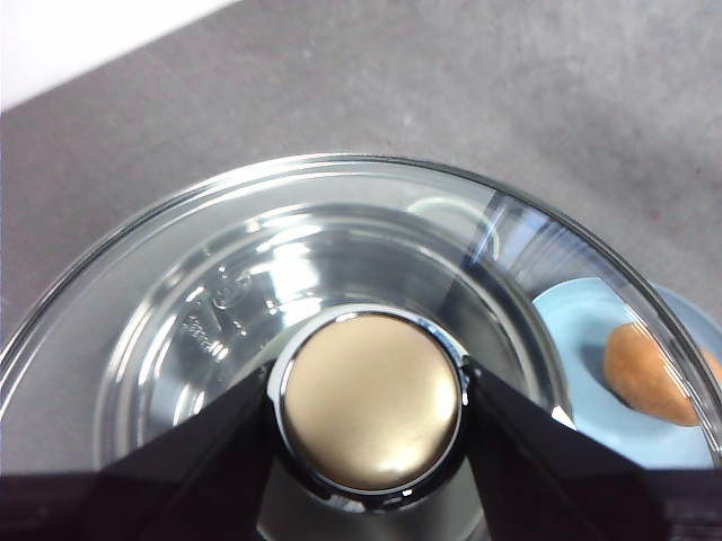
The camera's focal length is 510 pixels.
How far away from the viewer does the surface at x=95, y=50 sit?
56.8cm
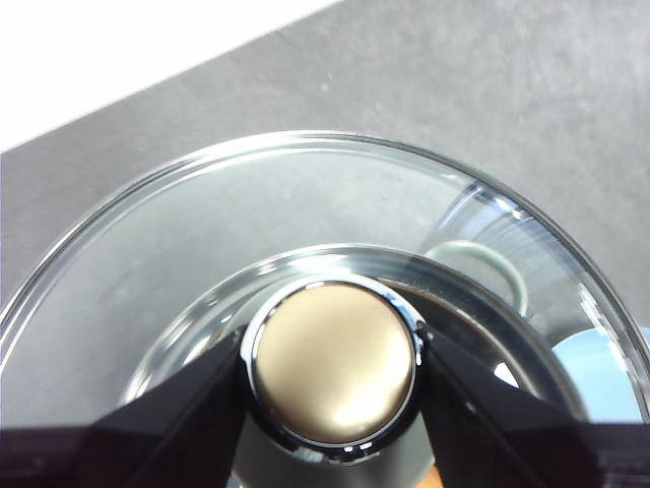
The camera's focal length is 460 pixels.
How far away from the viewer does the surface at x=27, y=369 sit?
38.1cm
